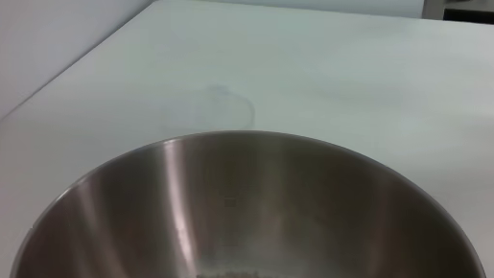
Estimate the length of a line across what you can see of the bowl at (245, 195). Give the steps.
Physical size ≈ 22.5 cm
Edge pixels: (35, 225), (458, 225)
Size in pixels = 458 - 35 = 423 px
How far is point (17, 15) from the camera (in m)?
0.595
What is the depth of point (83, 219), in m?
0.345
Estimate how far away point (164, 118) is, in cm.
58.5
